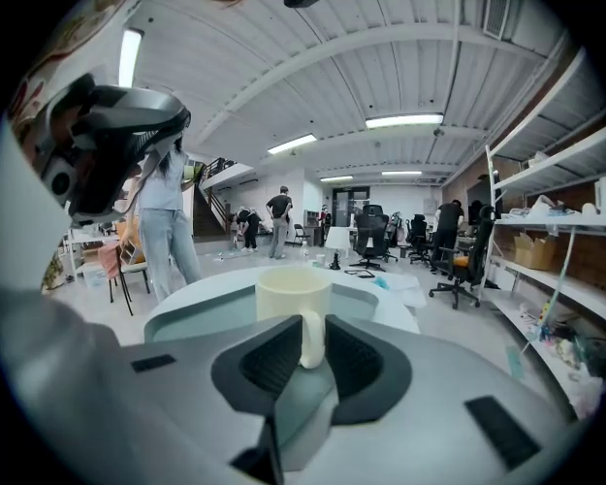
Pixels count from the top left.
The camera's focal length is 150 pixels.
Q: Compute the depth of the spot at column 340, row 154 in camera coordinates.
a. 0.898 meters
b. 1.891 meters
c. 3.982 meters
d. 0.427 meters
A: c. 3.982 meters
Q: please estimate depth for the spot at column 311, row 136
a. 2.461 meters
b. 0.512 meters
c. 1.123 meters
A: a. 2.461 meters
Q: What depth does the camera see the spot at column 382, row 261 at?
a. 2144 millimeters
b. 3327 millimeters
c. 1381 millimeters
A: b. 3327 millimeters
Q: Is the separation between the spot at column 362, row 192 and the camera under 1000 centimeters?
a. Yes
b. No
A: a. Yes
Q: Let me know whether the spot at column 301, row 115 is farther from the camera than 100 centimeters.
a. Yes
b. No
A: a. Yes
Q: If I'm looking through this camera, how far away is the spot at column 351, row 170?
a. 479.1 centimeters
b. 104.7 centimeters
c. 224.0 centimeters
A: a. 479.1 centimeters
